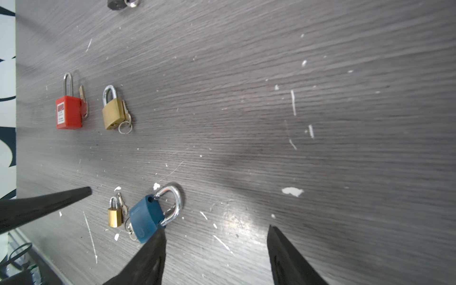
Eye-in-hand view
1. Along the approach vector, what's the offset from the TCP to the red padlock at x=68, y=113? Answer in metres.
Estimated 0.183 m.
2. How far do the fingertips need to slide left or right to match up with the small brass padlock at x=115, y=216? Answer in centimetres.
Around 12.6 cm to the left.
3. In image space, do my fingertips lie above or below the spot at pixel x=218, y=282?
In the frame, the fingertips are above the spot at pixel x=218, y=282.
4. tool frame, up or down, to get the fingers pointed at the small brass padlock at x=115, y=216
It's down in the gripper's frame.
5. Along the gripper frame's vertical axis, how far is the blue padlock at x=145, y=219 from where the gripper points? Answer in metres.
Move the gripper 0.050 m down.
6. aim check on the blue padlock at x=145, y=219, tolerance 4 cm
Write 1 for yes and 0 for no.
0
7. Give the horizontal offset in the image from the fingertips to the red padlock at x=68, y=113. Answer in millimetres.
Should be 228 mm to the left.
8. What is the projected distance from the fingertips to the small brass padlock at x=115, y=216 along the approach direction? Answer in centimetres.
Something like 8.1 cm.
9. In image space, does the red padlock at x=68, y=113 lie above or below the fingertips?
In the 2D image, the red padlock at x=68, y=113 is above the fingertips.
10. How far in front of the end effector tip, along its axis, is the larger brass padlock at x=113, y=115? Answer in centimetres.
That'd be 13.2 cm.
